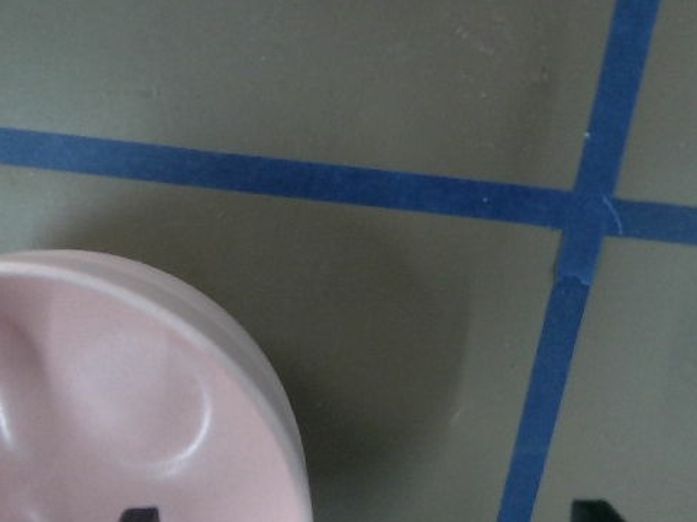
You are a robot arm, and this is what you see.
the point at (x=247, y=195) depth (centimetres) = 17.6
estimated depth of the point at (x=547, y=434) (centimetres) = 19.4
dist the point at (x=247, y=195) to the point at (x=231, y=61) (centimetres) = 3.3
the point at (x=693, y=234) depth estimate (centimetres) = 17.4
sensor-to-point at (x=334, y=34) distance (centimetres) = 16.3
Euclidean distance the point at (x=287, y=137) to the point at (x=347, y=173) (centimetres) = 1.8
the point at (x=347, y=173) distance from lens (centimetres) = 17.3
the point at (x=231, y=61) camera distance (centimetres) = 16.6
